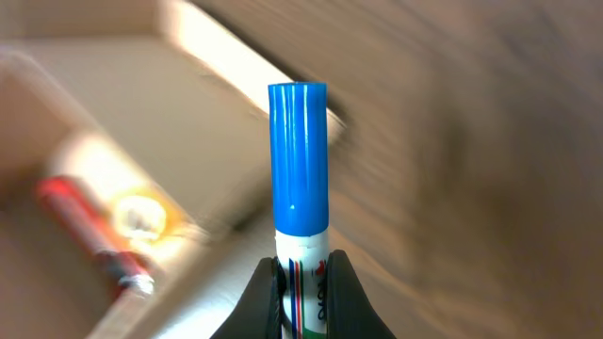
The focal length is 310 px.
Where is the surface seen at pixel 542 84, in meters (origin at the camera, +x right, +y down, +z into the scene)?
(0.214, -0.074, 0.266)

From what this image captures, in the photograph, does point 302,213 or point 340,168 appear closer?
point 302,213

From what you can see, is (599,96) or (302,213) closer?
(302,213)

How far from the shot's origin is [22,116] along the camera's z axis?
242mm

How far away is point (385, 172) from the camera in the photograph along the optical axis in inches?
10.42

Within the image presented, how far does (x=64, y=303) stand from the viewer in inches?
10.06

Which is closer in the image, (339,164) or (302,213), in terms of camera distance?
(302,213)

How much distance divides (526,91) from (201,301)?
0.335 meters

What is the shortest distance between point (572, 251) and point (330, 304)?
0.281 m

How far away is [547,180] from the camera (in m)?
0.253

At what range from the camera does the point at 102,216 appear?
0.892ft

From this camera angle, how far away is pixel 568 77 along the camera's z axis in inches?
10.43

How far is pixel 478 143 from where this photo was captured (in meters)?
0.262

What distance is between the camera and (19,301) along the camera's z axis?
25.6 cm

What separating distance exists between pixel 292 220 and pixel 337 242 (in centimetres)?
19.4

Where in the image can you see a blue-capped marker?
(301,154)

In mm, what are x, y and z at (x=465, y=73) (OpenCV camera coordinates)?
(150, -85, 273)

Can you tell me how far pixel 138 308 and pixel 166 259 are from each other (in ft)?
0.151
